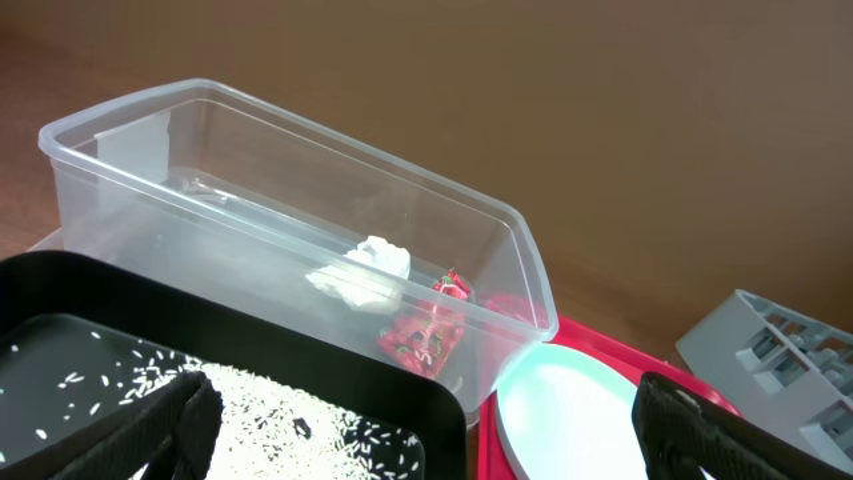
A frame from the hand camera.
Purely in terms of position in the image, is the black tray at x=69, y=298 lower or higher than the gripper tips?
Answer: higher
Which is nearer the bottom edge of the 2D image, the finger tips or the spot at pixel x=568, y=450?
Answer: the spot at pixel x=568, y=450
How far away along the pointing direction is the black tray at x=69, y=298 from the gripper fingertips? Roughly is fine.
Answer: 14 centimeters
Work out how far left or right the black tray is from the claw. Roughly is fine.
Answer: left: 21 centimeters
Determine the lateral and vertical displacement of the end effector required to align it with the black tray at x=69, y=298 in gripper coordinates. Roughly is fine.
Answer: left: 21 centimeters; down: 7 centimeters
